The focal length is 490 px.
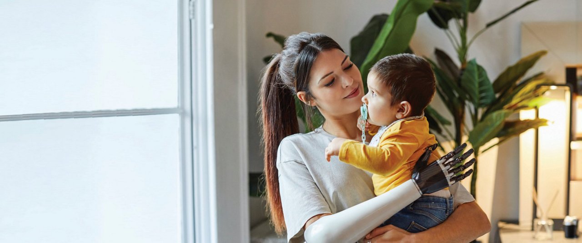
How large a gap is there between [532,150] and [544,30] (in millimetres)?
650

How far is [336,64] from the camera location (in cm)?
107

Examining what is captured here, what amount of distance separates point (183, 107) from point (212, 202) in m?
0.41

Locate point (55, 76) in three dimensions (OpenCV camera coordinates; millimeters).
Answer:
(-661, -126, 1383)

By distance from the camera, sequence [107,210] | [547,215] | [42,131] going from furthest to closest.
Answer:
[547,215]
[107,210]
[42,131]

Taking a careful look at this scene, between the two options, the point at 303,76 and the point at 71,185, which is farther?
the point at 71,185

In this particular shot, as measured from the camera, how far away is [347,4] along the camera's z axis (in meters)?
2.80

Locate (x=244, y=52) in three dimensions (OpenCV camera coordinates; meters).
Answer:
(-0.20, -0.30, 2.11)

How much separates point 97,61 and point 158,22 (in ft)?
1.40

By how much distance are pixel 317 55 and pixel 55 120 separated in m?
0.80

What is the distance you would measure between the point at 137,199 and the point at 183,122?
40cm

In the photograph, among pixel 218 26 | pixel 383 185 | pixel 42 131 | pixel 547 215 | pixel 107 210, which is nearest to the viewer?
pixel 383 185

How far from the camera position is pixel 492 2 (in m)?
2.71

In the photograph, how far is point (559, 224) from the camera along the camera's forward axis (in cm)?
257

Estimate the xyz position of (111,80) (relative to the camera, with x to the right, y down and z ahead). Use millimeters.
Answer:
(-582, -134, 1597)

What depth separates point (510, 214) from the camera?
2732 mm

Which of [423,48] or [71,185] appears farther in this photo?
[423,48]

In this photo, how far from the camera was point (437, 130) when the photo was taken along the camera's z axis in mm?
2539

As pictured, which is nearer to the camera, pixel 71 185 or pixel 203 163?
pixel 71 185

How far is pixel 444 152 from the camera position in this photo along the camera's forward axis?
2531 millimetres

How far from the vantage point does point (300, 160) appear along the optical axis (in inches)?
43.9

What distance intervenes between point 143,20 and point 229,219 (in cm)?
88

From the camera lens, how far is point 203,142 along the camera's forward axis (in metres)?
2.02
